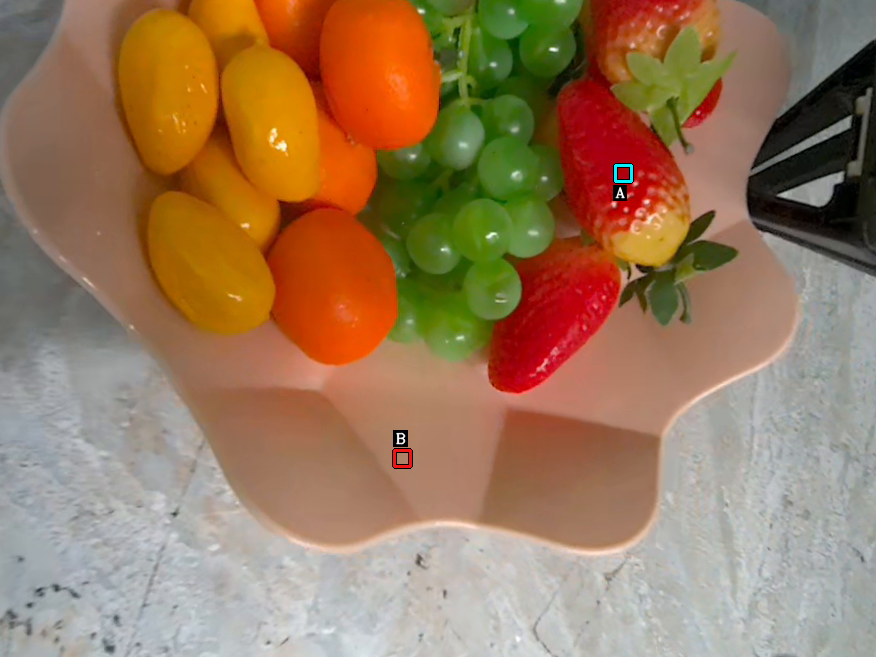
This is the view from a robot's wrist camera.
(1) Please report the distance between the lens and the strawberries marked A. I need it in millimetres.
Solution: 212 mm
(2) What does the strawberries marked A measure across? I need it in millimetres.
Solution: 35 mm
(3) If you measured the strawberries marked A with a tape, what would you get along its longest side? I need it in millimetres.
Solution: 53 mm
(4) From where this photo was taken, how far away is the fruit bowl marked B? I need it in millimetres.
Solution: 194 mm
